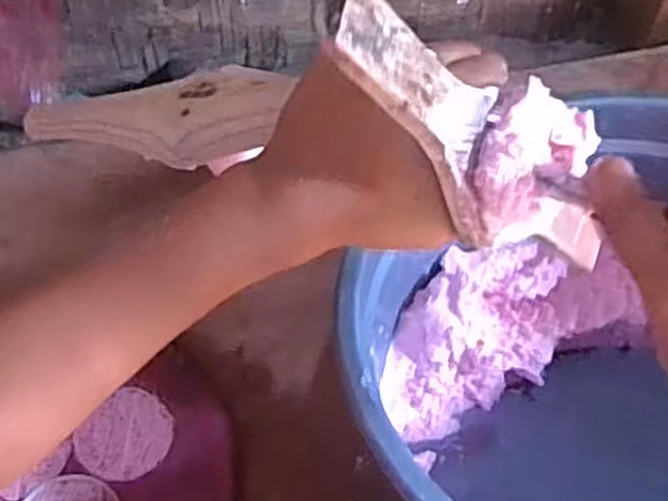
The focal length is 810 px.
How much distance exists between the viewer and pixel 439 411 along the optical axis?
26.26 inches

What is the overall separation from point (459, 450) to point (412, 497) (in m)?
0.209

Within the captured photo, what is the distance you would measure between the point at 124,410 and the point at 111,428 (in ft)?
0.060

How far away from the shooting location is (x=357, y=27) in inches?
10.51

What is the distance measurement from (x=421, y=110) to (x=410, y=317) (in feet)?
1.211

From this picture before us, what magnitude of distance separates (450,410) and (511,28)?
2.093 feet

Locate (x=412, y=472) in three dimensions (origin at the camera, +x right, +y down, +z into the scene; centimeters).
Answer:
(4.5, 12.9, 46.2)

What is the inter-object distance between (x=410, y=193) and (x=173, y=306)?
0.117 m

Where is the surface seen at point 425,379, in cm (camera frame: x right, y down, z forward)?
(7.3, 10.6, 66.0)

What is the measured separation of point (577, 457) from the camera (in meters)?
0.659

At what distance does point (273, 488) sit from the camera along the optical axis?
2.056ft

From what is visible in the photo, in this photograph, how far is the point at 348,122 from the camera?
0.376 metres

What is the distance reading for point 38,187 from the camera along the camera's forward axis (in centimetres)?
82.9

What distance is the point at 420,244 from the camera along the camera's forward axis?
0.380m

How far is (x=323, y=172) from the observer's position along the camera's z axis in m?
0.374

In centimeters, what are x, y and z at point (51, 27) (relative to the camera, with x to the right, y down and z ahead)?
(-34.0, -26.7, 96.9)

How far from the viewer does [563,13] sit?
1.144 m
